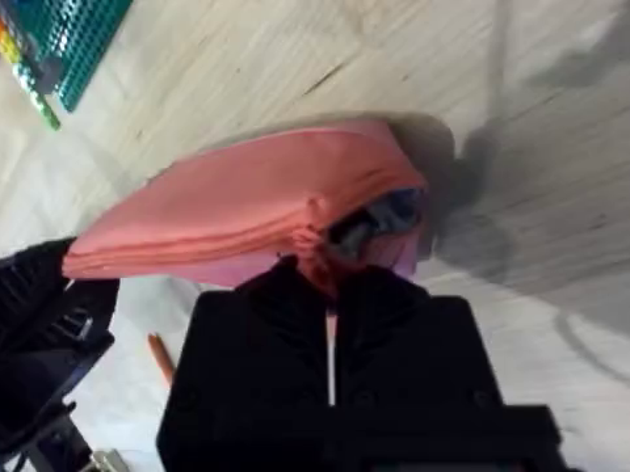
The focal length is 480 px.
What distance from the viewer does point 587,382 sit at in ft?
0.71

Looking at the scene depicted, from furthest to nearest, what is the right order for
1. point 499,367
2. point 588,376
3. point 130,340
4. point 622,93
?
1. point 130,340
2. point 499,367
3. point 588,376
4. point 622,93

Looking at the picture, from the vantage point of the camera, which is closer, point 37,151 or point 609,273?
point 609,273

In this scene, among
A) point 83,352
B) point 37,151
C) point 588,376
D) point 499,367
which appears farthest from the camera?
point 37,151

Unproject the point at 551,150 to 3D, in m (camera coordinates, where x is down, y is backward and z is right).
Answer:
(-0.034, -0.184, 0.092)

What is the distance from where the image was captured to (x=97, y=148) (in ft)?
1.28

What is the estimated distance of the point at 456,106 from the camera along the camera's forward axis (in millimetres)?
199

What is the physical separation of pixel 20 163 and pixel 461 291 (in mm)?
465

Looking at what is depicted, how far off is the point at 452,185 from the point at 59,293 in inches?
9.44

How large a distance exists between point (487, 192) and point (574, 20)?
7.3 centimetres

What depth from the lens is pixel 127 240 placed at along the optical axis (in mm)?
239

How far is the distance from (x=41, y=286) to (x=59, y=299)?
13 millimetres

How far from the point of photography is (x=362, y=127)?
0.705ft

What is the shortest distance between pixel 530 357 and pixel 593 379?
0.03 metres

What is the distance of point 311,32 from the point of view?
0.23 m

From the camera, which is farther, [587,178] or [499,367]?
[499,367]

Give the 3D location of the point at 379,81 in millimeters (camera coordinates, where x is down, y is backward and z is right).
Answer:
(-70, -215, 29)

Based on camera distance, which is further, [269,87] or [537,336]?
[269,87]

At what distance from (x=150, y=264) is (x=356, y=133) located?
4.55 inches

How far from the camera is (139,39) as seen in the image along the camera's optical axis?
303 millimetres

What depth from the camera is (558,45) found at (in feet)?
0.55

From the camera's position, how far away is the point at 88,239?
26.2 cm

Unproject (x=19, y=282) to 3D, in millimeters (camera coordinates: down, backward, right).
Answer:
(28, -294, -177)
